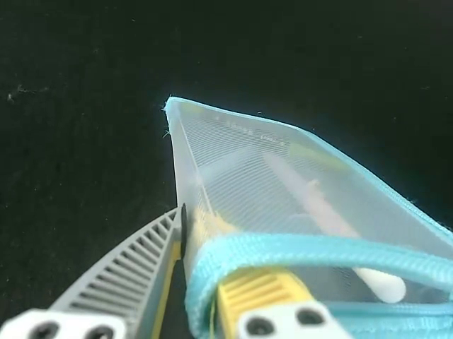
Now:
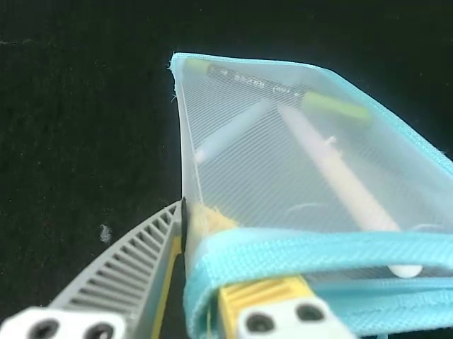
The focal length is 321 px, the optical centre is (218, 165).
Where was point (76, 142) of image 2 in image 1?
[84, 179]
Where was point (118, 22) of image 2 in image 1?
[125, 75]
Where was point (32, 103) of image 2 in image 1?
[46, 144]
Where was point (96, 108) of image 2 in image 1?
[104, 149]
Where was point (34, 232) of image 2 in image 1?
[43, 261]
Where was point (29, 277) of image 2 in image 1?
[37, 303]
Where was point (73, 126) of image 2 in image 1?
[82, 165]
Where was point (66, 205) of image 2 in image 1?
[73, 236]
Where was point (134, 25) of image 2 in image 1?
[139, 77]
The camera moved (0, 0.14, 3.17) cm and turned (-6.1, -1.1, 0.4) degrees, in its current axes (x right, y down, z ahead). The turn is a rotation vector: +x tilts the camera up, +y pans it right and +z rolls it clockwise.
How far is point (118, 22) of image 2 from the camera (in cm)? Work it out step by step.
Same point in image 1: (125, 75)
Lens distortion: small
Corrected for the turn = (125, 75) rotated by (6.1, 1.1, -0.4) degrees = (128, 38)
Parallax in y = 38 - 22 = 16 px
Pixels from centre = 38 - 165 = -127 px
Depth = (focal length × move down - pixels from centre × move ahead) / parallax = (321 × 0.14 - (-127) × 3.17) / 16 = (44.94 - (-402.59)) / 16 = 447.53 / 16 = 28.0 cm
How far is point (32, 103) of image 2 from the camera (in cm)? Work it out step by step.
Same point in image 1: (46, 144)
Lens distortion: small
Corrected for the turn = (46, 144) rotated by (6.1, 1.1, -0.4) degrees = (52, 111)
Parallax in x = 52 - 32 = 20 px
Pixels from centre = 52 - 218 = -166 px
Depth = (focal length × move right - pixels from centre × move ahead) / parallax = (321 × 0 - (-166) × 3.17) / 20 = (0 - (-526.22)) / 20 = 526.22 / 20 = 26.3 cm
